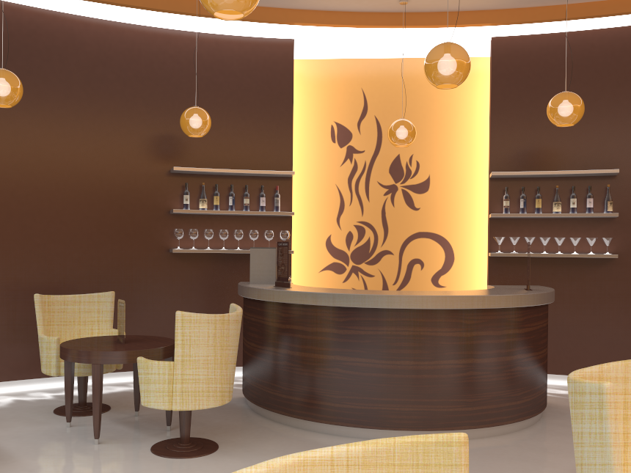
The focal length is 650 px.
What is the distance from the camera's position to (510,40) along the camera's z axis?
7.28 m

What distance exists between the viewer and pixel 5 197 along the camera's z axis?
6258 mm

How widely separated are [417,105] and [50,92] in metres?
4.24

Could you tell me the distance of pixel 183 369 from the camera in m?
4.23

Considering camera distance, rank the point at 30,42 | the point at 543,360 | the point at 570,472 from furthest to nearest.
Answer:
1. the point at 30,42
2. the point at 543,360
3. the point at 570,472

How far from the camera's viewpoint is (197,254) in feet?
23.4

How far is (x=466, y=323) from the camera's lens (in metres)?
4.89

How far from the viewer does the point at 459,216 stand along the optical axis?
8.05 metres

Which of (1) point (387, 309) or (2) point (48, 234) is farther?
(2) point (48, 234)

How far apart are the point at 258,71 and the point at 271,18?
0.61 m

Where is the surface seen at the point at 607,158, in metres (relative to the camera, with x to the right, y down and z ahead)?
(3.08, -0.82, 6.98)

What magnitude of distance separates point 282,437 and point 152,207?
10.4 feet

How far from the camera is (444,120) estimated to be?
8077mm

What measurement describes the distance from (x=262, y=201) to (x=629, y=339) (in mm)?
4136

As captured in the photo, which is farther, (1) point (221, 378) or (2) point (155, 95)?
(2) point (155, 95)

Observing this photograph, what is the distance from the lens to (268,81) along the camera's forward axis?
735cm

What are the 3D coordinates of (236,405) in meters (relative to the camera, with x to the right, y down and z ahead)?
(-0.71, 1.54, 5.84)

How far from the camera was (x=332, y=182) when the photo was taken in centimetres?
813

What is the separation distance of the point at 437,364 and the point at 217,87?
13.3ft

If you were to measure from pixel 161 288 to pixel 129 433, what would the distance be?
7.58 ft

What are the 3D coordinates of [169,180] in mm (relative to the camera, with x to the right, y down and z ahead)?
(-1591, -613, 7043)

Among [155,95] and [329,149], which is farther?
[329,149]

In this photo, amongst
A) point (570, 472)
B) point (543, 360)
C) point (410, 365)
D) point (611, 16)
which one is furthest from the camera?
point (611, 16)
